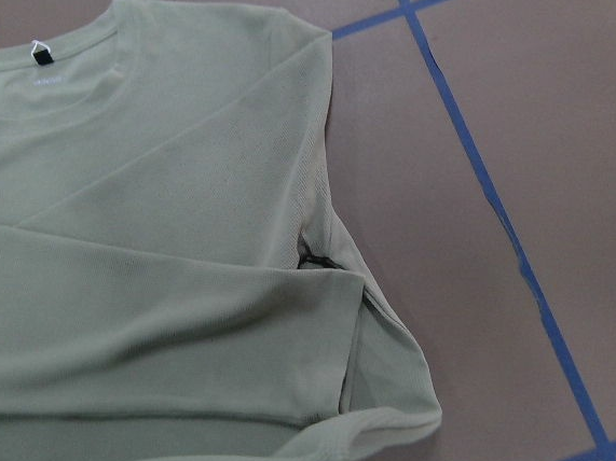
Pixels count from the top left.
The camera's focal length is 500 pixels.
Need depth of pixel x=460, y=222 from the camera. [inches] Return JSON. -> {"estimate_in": 16.3}
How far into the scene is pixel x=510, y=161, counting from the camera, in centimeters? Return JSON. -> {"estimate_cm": 42.2}
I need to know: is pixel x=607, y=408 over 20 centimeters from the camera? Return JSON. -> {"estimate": true}
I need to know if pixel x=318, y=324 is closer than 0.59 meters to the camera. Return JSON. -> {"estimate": true}
